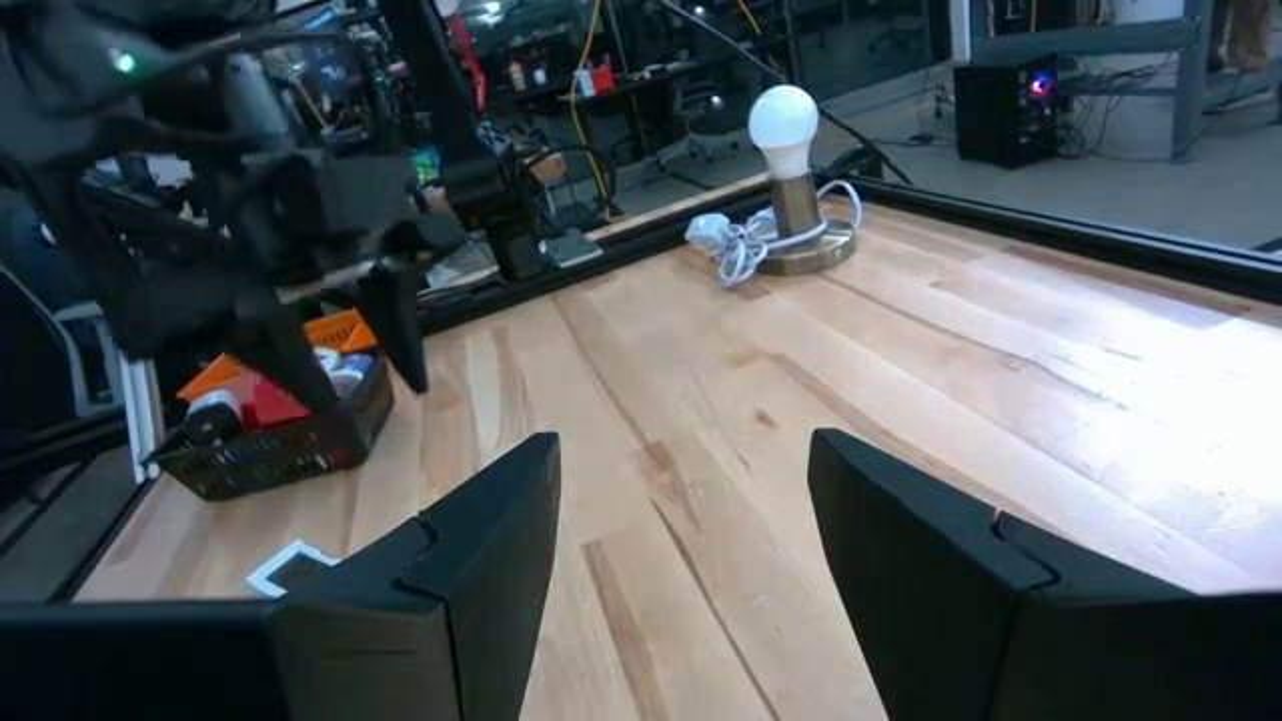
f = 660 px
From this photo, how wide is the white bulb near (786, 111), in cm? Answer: I'd put it at 5.6 cm.
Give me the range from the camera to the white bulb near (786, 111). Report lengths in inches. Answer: About 22.6 in from the camera.
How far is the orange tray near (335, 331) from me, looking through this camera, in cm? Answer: Roughly 62.7 cm from the viewpoint.
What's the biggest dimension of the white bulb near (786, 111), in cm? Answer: I'd say 8.1 cm.
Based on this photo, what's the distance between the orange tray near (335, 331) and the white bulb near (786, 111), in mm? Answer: approx 465 mm
